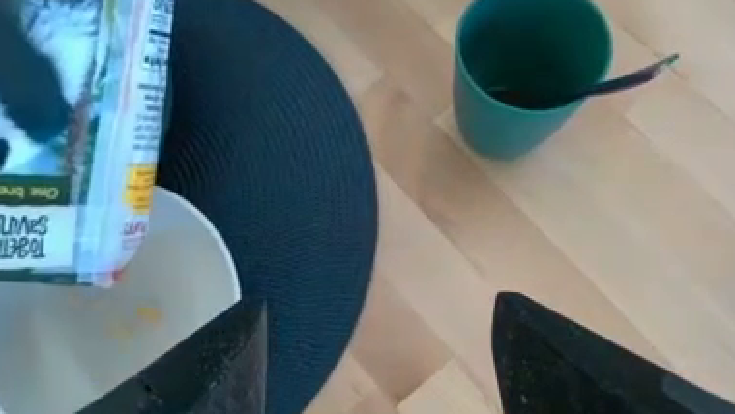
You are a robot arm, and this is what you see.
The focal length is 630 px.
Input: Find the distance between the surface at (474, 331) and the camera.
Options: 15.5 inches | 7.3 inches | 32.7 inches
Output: 15.5 inches
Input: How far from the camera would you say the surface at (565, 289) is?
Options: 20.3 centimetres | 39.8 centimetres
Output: 39.8 centimetres
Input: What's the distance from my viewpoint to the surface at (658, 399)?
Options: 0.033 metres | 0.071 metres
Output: 0.071 metres
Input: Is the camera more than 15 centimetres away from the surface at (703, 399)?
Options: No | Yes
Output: No
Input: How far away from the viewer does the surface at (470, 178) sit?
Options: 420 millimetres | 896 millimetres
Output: 420 millimetres
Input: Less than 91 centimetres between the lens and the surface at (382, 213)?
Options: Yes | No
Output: Yes
